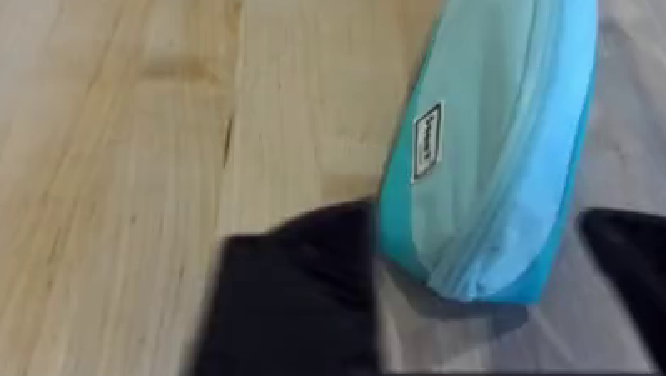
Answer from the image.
Q: how far the spot at x=501, y=243 from the bag @ x=503, y=104
A: 2.9 cm B: 4.9 cm
A: B
Q: What's the distance from my viewpoint to the spot at x=501, y=243?
A: 31.6 cm B: 21.4 cm
A: B
Q: Check the photo: how much farther is the spot at x=655, y=204 than the spot at x=289, y=209?
A: 2.3 cm B: 4.2 cm
A: B
Q: Estimate depth: the bag @ x=503, y=104.
A: 20.4 cm B: 12.0 cm
A: A
